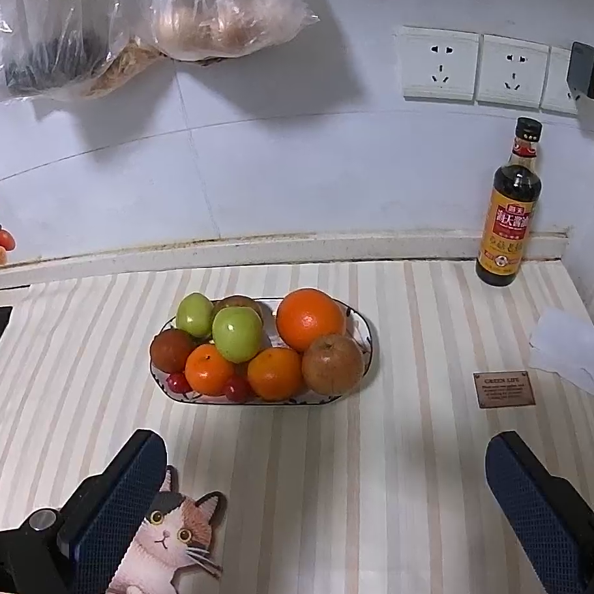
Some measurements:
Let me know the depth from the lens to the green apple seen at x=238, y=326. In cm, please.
41.3 cm.
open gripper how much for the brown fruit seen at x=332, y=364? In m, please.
0.061 m.
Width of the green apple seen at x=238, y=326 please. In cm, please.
5.4 cm.
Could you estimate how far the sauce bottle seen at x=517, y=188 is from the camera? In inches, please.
16.9 in.
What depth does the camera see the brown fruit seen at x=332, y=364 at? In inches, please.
15.2 in.
